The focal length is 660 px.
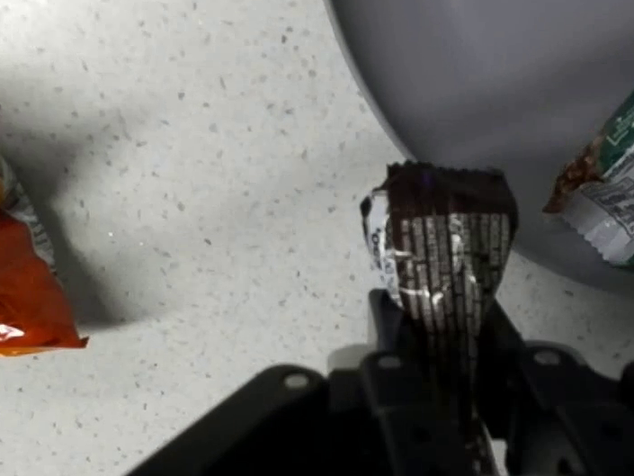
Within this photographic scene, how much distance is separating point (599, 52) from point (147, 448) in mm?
245

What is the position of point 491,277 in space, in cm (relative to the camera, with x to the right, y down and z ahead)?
(4.0, 0.9, 14.9)

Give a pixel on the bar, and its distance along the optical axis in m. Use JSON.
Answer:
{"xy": [446, 238], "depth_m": 0.147}

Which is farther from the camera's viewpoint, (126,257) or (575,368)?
(126,257)

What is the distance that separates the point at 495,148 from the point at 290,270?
0.088 metres

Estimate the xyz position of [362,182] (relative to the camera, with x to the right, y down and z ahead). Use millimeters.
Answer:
(16, -20, 234)

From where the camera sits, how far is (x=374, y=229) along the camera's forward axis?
0.158 m

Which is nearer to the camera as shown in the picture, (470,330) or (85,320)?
(470,330)

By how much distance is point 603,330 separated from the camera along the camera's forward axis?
236 mm

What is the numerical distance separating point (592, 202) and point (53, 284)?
19.4 cm

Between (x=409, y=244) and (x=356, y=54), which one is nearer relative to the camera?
(x=409, y=244)

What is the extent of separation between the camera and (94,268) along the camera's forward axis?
0.270 meters

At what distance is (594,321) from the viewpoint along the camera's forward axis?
0.773 ft

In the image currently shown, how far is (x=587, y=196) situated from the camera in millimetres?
209

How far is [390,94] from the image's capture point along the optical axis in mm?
208

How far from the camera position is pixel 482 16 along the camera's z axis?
0.669ft

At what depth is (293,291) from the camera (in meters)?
0.255

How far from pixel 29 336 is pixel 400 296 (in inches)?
6.00
